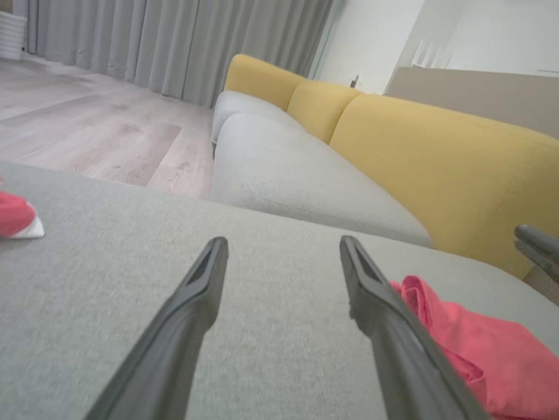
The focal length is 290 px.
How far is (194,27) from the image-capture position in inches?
121.99

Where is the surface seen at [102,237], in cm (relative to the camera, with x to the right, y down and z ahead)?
(-15.9, 2.5, 25.4)

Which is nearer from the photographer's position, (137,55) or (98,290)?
(98,290)

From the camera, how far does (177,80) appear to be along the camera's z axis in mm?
3277

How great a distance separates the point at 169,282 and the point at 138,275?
24mm

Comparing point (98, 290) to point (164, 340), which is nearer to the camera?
point (164, 340)

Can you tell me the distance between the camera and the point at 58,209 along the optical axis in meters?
0.275

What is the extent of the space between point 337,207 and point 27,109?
1.780 metres

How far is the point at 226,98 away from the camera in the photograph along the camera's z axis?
2.131m

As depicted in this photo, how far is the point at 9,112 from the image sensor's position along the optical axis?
1.384 metres

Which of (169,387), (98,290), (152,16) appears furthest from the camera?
(152,16)

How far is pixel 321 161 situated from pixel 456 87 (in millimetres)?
845

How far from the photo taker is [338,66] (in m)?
2.688

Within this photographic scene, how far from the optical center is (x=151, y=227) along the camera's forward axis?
291 millimetres

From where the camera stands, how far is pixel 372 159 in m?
1.218

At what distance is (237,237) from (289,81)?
2611 millimetres

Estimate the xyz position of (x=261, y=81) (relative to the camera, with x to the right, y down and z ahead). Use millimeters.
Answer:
(-169, -1177, 2648)

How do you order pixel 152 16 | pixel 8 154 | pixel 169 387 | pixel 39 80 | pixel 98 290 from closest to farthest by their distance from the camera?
pixel 169 387, pixel 98 290, pixel 8 154, pixel 39 80, pixel 152 16

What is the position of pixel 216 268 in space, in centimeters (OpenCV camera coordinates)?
(-2.0, 1.9, 8.9)

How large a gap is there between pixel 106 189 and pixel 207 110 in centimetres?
310.1

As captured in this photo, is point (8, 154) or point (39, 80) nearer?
point (8, 154)

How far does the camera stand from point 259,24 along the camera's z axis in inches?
126.11
